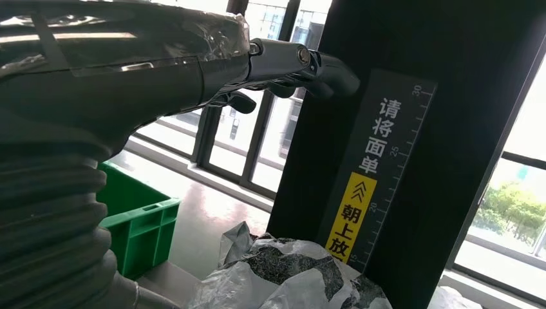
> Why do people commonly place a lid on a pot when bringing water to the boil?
A lid traps heat, so the water boils sooner.
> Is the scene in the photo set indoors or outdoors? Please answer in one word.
Indoors
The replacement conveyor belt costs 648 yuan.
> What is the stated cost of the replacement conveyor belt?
648 yuan
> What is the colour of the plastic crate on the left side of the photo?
The plastic crate is green.
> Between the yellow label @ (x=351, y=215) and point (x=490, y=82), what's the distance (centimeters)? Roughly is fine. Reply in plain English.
Close to 15 centimetres.
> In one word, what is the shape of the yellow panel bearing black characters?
Rectangular
